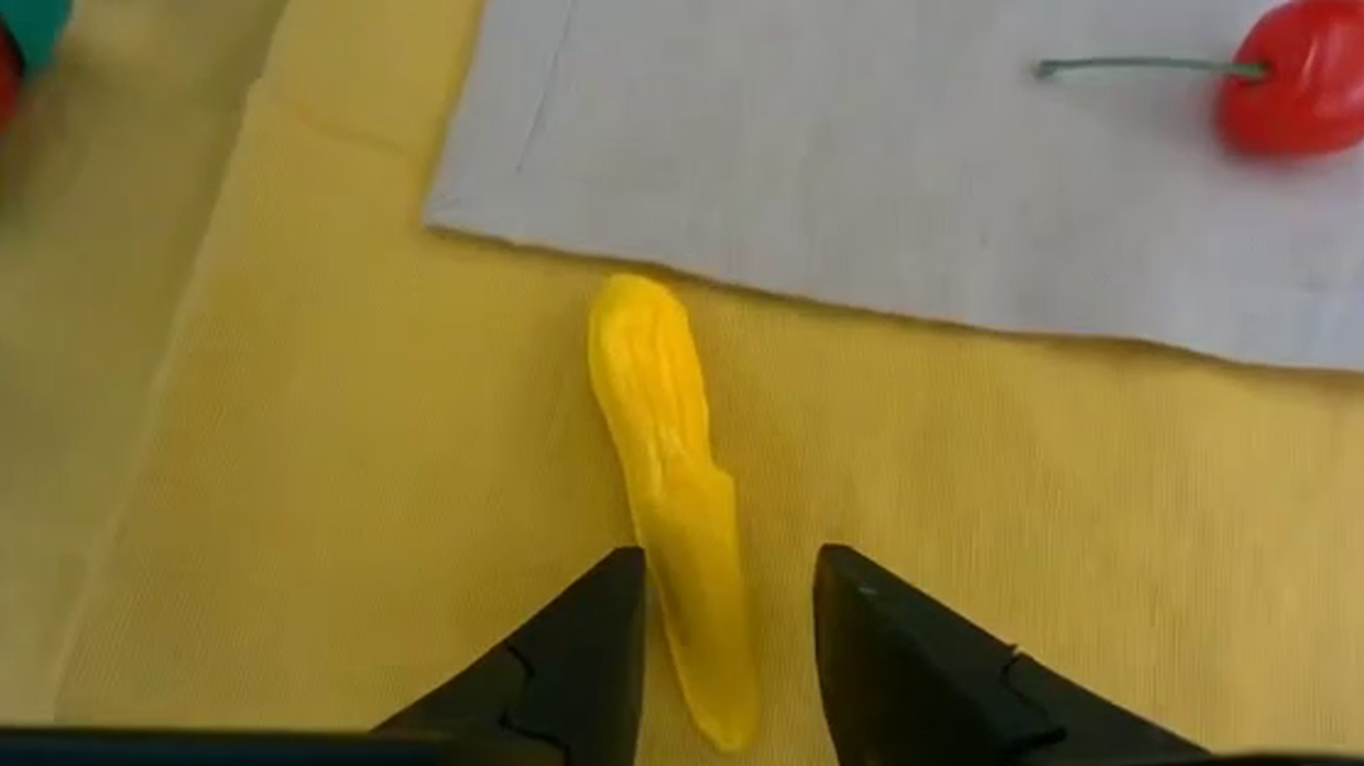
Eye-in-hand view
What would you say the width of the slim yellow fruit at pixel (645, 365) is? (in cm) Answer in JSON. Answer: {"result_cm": 1.4}
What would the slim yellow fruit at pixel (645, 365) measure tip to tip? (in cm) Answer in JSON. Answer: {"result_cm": 6.8}
